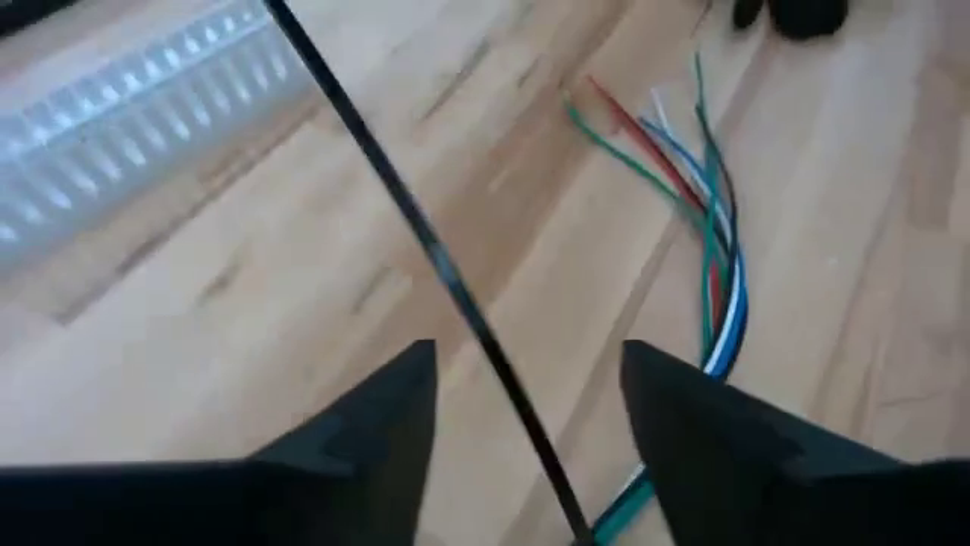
How far is the white slotted duct at (96,143) displaced sideways from the gripper fingers?
Answer: 0.220 meters left.
